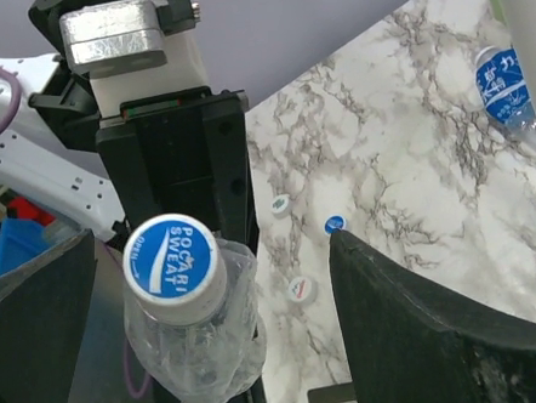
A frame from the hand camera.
What gripper opening do I need for the bottle cap at pixel (175, 274) in cm? Format: JSON
=> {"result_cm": 2.8}
depth from camera for the bottle cap at pixel (175, 274)
In cm, please. Format: JSON
=> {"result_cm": 14.1}
